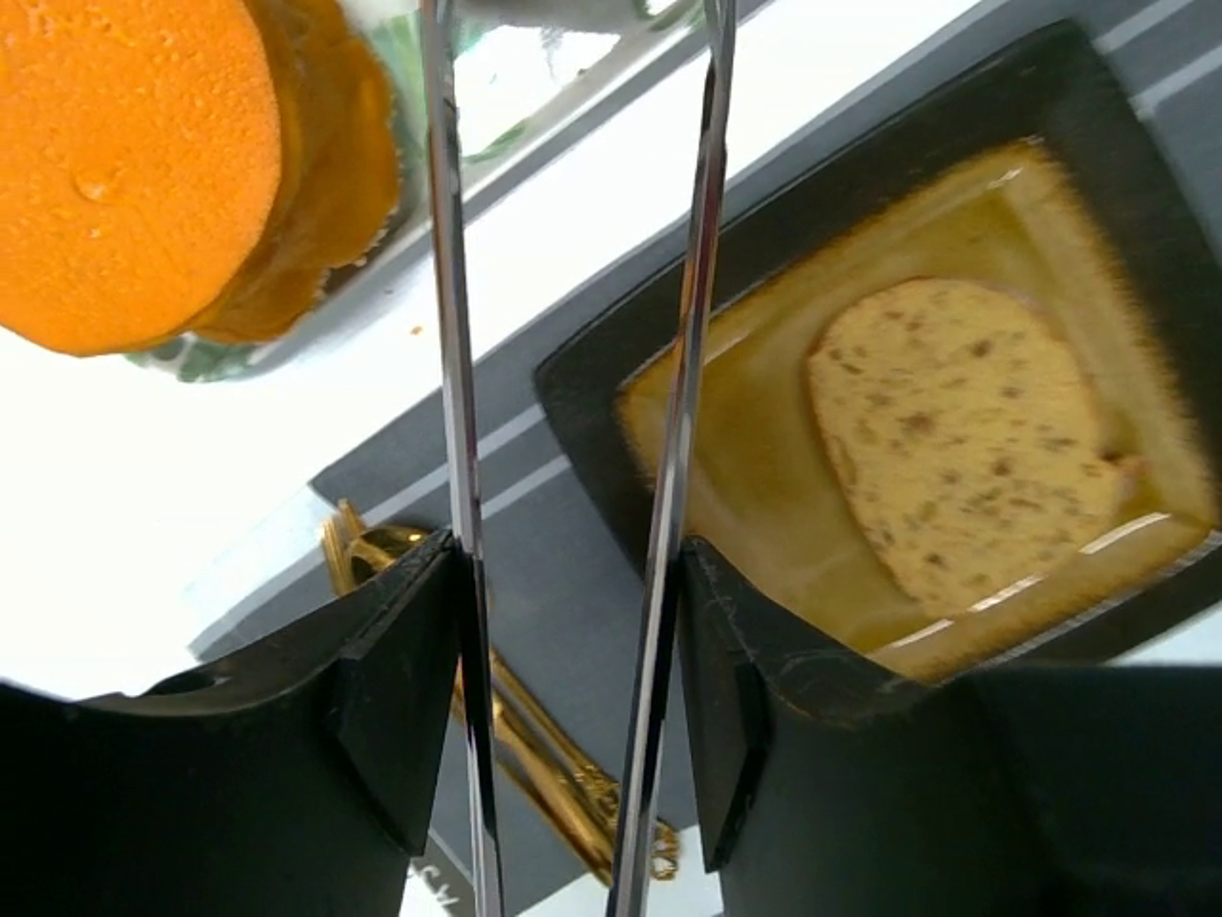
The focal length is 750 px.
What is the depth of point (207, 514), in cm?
31.1
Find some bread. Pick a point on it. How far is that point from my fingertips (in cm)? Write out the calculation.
Where the fingertips would meet: pixel (569, 550), depth ≈ 14.9 cm
Bread: pixel (957, 411), depth ≈ 23.3 cm
Ahead = object depth − fingertip depth = 23.3 − 14.9 = 8.4 cm
Right of the fingertips ≈ 11.8 cm
Down from the fingertips ≈ -3.4 cm
Straight-line distance = √(ahead² + right² + down²) = √(8.4² + 11.8² + (-3.4)²) = 14.9 cm
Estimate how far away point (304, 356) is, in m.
0.284
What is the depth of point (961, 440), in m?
0.235
